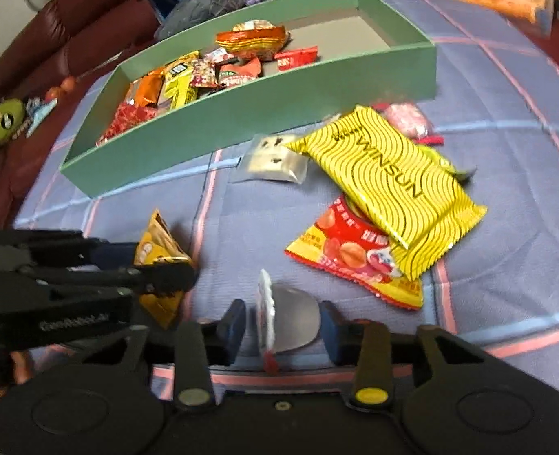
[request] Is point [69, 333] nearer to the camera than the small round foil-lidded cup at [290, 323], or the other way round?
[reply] point [69, 333]
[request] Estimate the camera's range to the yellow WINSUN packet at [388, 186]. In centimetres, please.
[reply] 15.5cm
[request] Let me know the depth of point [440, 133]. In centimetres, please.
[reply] 20.9cm
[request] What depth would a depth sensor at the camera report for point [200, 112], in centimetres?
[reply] 23.1cm
